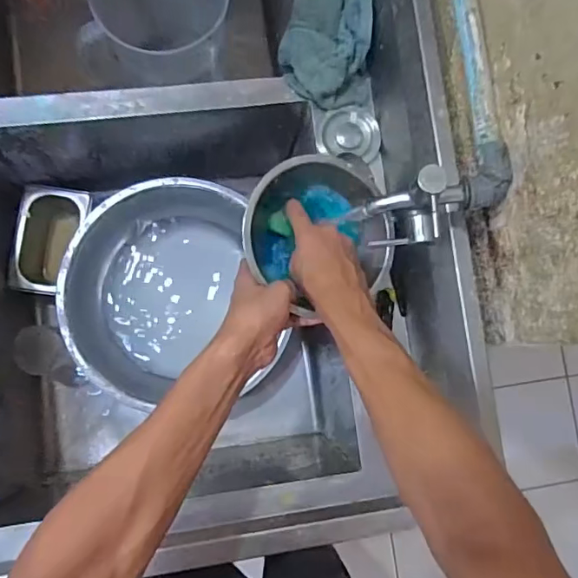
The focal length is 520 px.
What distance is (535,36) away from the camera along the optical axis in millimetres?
440

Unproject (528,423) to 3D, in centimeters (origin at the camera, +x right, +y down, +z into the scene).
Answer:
(79.7, 44.6, 171.9)

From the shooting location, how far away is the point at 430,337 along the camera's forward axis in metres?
0.62

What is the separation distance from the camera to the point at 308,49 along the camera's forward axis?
2.271ft

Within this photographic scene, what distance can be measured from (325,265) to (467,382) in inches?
7.73

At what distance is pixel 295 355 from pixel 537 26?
67.2 cm

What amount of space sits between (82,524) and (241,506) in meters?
0.30

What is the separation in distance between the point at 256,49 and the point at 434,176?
0.76 meters

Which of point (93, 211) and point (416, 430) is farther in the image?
point (93, 211)

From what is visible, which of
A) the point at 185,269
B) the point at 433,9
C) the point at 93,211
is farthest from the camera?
the point at 185,269

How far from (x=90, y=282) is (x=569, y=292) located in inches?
29.57

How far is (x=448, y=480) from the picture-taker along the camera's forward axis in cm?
36.6

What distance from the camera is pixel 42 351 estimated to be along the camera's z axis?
87.1 cm

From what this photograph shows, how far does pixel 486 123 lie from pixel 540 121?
0.193 feet

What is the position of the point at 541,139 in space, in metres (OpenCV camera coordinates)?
(0.219, -0.130, 0.450)

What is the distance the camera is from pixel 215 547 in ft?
2.00

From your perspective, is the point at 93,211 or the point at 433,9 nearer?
the point at 433,9

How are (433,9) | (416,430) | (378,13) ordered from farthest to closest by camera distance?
(378,13), (433,9), (416,430)

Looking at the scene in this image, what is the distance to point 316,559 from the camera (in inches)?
31.46

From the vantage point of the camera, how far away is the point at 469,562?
325mm

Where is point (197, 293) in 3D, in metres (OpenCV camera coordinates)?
(-0.186, 0.010, 1.043)

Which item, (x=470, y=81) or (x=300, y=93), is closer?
(x=470, y=81)

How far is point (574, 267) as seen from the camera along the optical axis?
42.6 cm
